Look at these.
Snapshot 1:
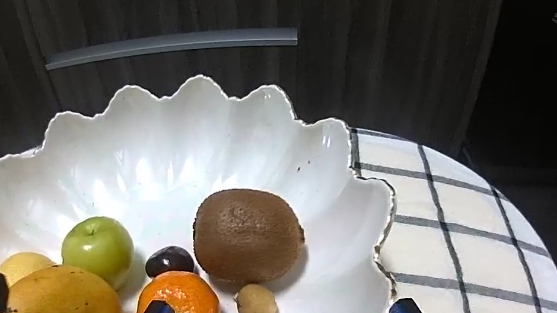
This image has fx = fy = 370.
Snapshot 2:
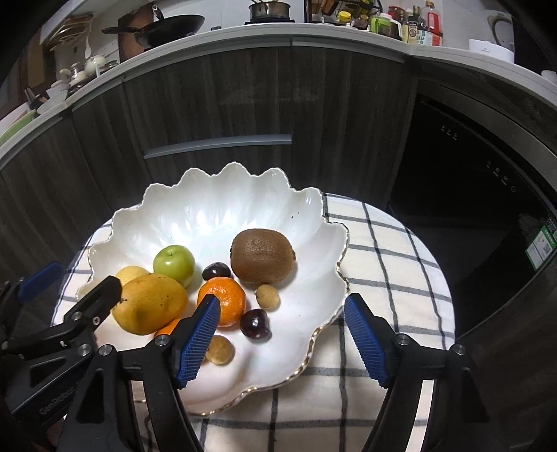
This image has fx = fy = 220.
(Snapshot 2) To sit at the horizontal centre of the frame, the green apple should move right.
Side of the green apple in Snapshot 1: left.
